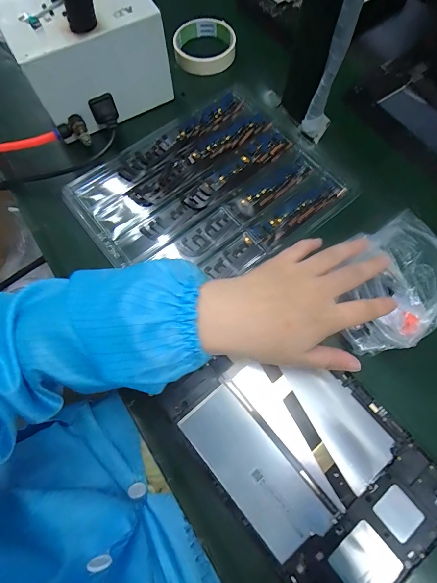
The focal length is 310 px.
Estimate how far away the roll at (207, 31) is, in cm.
44.9
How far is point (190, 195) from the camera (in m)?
0.36
